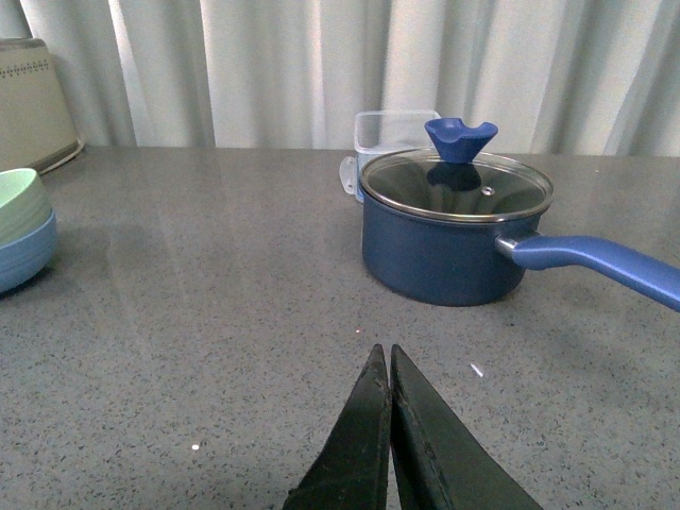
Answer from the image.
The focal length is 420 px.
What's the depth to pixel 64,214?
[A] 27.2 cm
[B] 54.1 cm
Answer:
[B]
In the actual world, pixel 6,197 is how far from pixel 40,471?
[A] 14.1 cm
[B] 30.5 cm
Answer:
[B]
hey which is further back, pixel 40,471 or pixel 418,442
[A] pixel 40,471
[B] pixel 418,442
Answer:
[A]
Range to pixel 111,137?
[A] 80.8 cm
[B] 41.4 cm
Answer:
[A]
